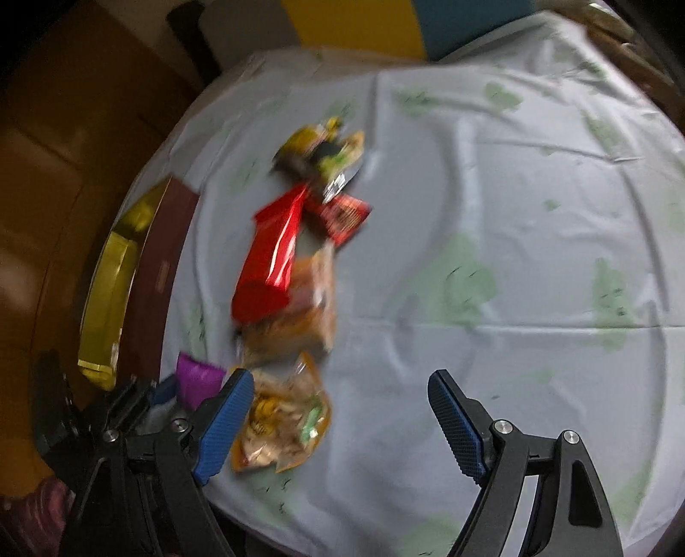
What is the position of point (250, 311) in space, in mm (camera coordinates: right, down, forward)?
(-64, 9, 179)

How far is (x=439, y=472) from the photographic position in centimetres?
12.3

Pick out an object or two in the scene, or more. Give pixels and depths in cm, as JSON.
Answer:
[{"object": "nut packet", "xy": [283, 429], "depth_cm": 14.2}]

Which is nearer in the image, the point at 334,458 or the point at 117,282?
the point at 334,458

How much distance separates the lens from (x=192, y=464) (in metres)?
0.06

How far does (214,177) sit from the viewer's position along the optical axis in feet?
0.99

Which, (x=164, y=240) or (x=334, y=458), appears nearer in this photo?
(x=334, y=458)

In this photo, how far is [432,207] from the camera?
0.589 ft

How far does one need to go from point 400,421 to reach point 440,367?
0.133ft

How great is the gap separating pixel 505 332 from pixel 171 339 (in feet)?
0.99

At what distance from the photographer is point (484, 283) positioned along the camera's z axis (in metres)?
0.15

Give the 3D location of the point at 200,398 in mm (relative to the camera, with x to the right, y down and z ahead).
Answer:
(-105, 74, 167)

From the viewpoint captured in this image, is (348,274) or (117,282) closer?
(348,274)

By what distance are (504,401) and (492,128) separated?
23.1cm

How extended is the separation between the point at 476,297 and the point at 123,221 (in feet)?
1.79

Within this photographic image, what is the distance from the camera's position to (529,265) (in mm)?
141

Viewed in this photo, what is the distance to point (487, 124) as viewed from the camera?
18.0cm

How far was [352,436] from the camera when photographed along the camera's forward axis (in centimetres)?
15.0
